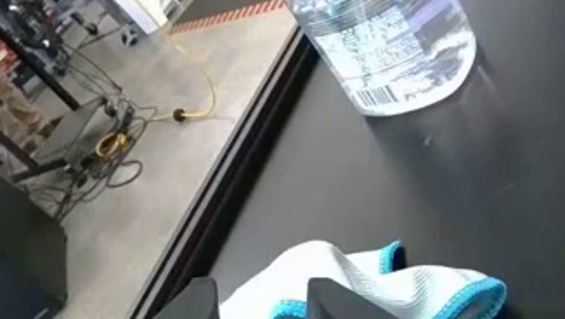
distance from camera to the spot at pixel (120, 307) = 195.7 cm
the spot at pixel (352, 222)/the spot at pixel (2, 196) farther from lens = The spot at pixel (2, 196)
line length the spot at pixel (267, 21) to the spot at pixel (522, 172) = 283.8 cm
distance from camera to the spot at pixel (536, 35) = 33.6 cm
